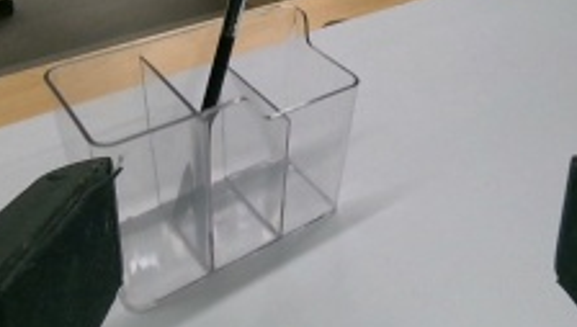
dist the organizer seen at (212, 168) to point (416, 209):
14.0 centimetres
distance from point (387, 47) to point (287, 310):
27.1 centimetres
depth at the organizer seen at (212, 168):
23.1 centimetres
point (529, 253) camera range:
30.1 centimetres
